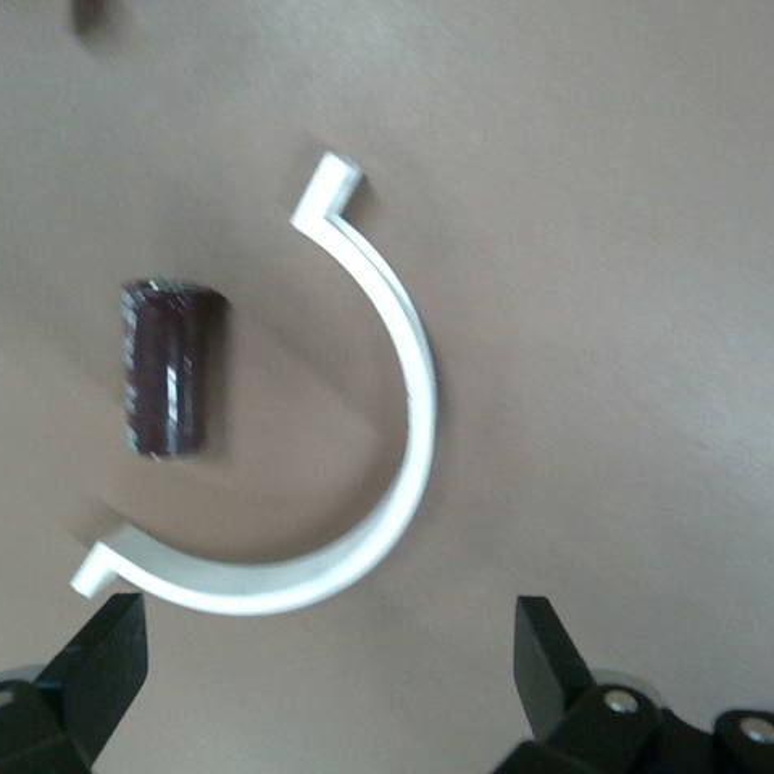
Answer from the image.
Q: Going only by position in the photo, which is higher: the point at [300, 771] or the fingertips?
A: The fingertips
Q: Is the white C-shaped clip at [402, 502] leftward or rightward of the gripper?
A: Right
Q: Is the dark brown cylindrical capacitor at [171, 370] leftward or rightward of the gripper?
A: Left
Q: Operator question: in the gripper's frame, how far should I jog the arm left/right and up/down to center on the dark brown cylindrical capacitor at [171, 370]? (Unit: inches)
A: Left by 2.4 inches and up by 2.6 inches
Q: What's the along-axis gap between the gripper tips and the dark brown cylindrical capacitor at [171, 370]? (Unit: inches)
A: 2.5 inches
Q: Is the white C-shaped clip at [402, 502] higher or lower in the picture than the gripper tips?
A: Higher
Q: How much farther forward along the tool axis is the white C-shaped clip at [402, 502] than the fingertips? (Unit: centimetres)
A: 6.2 centimetres
